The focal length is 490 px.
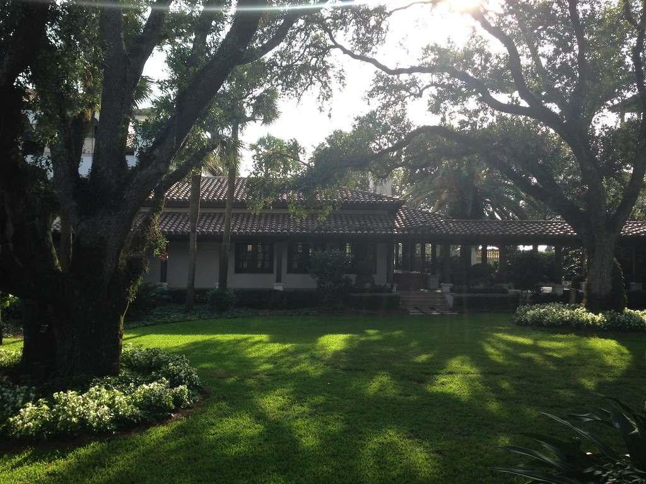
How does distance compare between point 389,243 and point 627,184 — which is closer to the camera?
point 627,184

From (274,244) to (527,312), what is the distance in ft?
36.2

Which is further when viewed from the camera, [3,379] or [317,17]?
[317,17]

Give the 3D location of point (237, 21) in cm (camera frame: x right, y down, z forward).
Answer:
(-127, -328, 730)

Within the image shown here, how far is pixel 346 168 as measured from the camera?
51.0 ft

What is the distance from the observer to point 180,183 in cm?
2481

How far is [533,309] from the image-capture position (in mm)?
16594

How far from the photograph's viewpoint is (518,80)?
49.5 ft

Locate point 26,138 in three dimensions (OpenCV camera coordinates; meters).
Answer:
(-6.42, -2.24, 10.66)

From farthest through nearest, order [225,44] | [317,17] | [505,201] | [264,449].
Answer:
[505,201] → [317,17] → [225,44] → [264,449]

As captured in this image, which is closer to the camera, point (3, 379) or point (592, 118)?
point (3, 379)

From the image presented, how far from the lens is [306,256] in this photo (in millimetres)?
22484

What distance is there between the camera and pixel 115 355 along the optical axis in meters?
7.09

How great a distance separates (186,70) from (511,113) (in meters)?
11.4

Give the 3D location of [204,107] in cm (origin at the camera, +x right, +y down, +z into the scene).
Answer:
(-182, -207, 757)

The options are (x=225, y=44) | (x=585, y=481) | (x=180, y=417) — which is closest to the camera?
(x=585, y=481)

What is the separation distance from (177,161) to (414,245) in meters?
22.9

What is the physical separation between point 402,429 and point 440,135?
13.2m

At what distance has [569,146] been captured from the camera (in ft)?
51.9

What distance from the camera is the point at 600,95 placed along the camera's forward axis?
1475cm

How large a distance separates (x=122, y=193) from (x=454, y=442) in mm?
5358

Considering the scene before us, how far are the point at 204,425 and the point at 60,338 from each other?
2699 mm

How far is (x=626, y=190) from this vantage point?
15.5 metres
